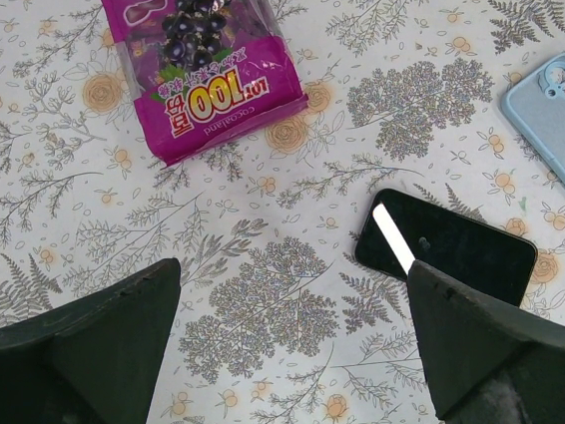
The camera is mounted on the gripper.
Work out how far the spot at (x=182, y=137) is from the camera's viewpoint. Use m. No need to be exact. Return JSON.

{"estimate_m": 0.30}

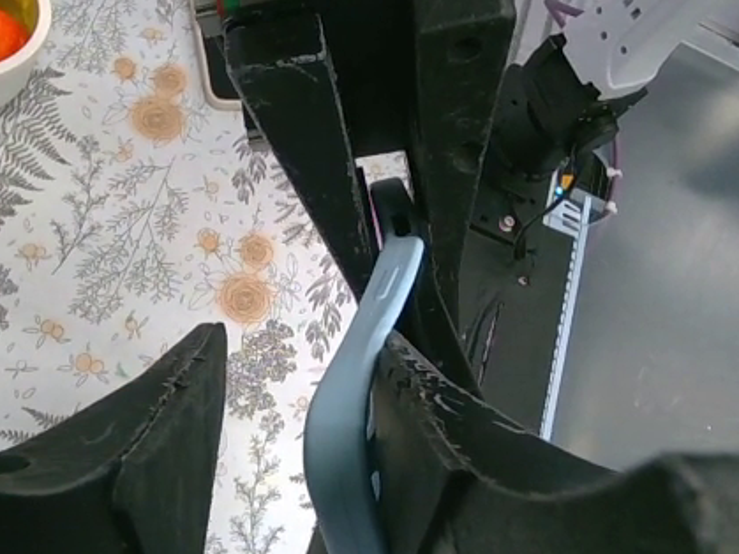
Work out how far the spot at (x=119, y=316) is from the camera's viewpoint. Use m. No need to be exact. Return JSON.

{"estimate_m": 0.49}

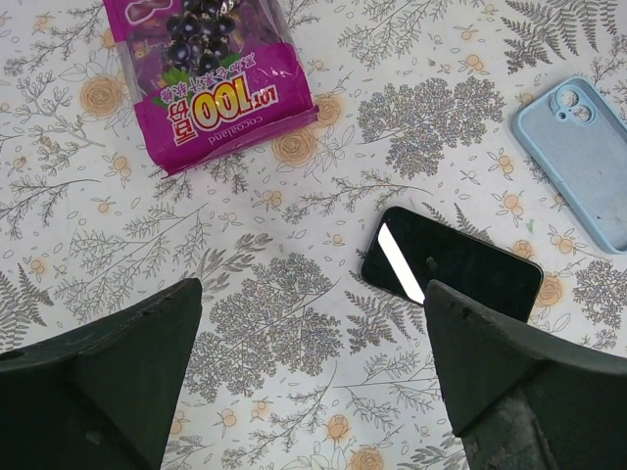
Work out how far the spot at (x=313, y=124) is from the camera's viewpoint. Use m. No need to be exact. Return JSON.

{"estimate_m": 0.34}

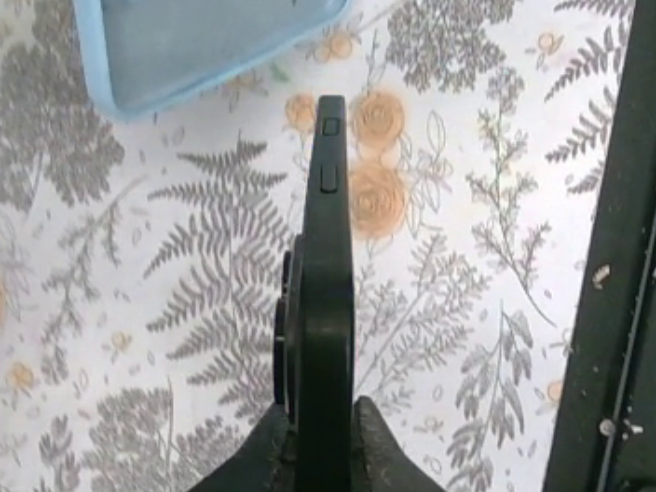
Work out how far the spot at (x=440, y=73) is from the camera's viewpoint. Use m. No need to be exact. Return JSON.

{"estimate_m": 0.37}

